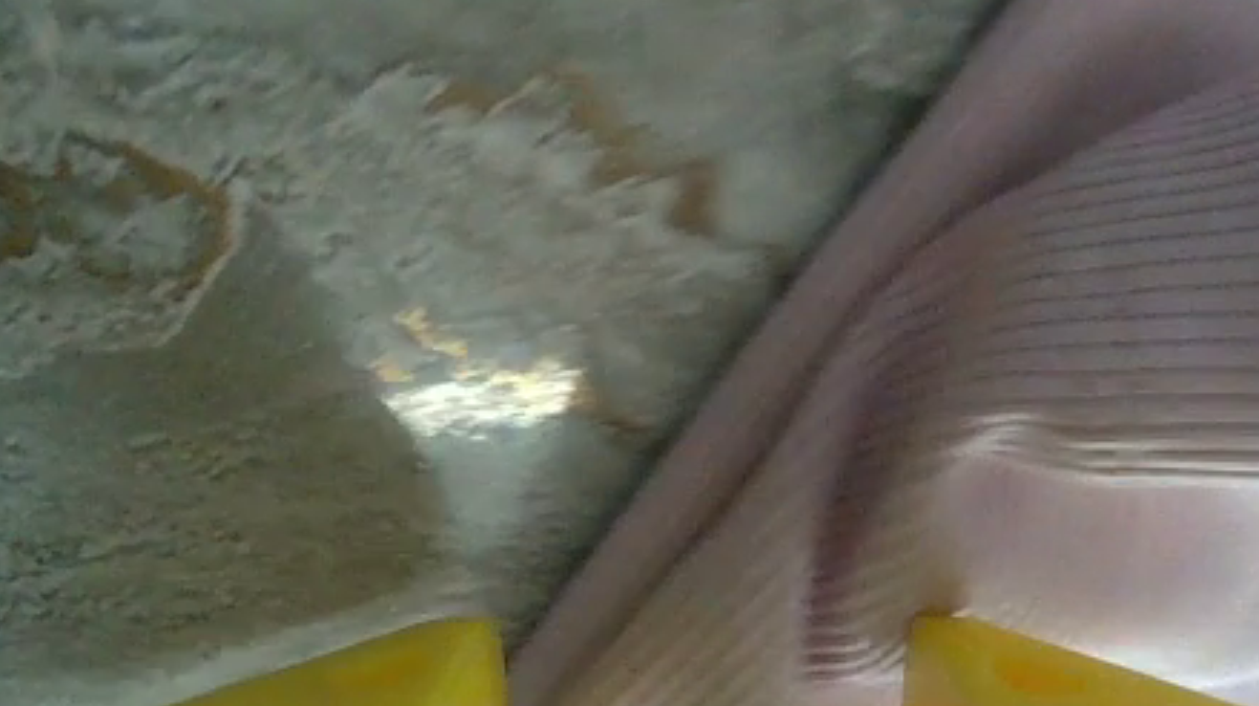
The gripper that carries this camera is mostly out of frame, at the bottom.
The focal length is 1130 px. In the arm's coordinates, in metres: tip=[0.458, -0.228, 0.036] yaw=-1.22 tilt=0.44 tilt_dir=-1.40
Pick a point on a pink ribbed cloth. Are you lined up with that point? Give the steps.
Pink ribbed cloth: at (1180, 371)
Spot straight below the gripper: (677, 634)
Gap right in the image ≈ 0.035 m
Gap up in the image ≈ 0.026 m
Image right, in the arm's axes = (cos(yaw), sin(yaw)) = (cos(-1.22), sin(-1.22)) = (0.344, -0.939)
Image up, in the arm's axes = (-sin(yaw), cos(yaw)) = (0.939, 0.344)
Move = gap right · image right + gap up · image up = 0.035 · (0.344, -0.939) + 0.026 · (0.939, 0.344) = (0.036, -0.024) m
New position = tip + move = (0.458, -0.228) + (0.036, -0.024) = (0.494, -0.252) m
Length of the move = √(0.036² + (-0.024)²) = 0.043 m
Lined up (within 0.02 m)? 0.043 ≥ 0.02, so no
